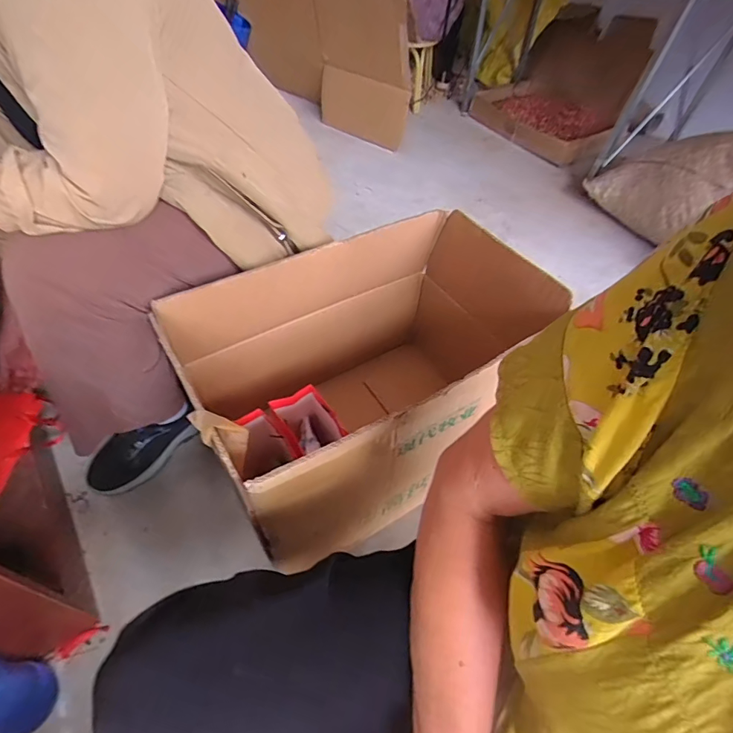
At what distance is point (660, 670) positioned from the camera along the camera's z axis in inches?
7.64

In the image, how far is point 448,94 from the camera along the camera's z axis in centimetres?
200.6

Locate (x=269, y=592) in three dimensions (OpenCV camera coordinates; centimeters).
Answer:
(-8.1, 18.7, 35.7)

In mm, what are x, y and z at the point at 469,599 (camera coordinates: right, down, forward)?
(81, 183, 338)

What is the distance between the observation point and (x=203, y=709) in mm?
313

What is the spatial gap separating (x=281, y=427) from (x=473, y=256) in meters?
0.476

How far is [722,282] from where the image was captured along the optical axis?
15.8 centimetres

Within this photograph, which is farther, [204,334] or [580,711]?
[204,334]

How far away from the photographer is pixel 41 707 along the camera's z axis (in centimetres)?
63.5

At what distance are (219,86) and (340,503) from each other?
0.623 metres

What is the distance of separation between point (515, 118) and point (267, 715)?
6.554 feet

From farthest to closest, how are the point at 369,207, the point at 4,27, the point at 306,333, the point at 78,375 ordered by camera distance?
the point at 369,207
the point at 306,333
the point at 78,375
the point at 4,27

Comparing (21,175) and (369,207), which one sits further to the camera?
(369,207)

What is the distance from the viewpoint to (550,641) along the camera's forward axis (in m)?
0.246

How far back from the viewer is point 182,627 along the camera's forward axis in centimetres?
33.3

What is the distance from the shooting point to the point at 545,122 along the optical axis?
68.21 inches

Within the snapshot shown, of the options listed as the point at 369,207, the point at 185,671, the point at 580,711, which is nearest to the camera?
the point at 580,711

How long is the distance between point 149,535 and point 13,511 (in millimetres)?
221

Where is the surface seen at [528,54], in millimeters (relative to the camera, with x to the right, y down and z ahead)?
(743, -1426, 1967)

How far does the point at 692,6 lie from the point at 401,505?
1.568 metres

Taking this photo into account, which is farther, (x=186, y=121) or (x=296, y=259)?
(x=296, y=259)

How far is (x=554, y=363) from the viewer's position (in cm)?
23.6

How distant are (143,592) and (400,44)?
1.816 meters
